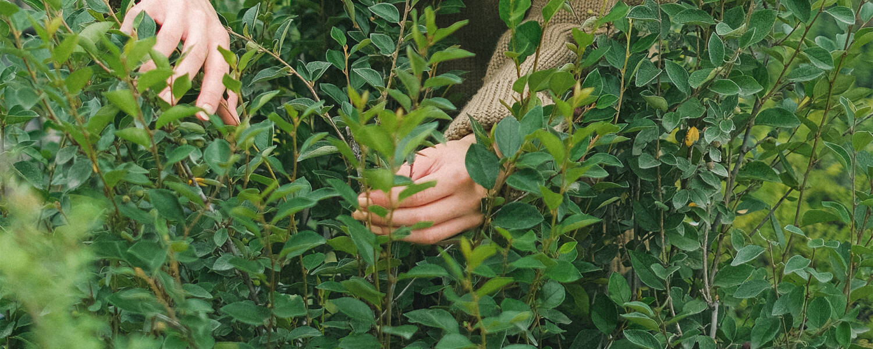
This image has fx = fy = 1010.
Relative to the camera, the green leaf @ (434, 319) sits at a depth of 1013 mm.
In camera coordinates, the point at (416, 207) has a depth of 1168 mm.
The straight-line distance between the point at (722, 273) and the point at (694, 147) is 171 mm.
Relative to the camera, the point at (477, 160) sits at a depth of 1078 mm.
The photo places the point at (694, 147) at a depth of 1344 mm.
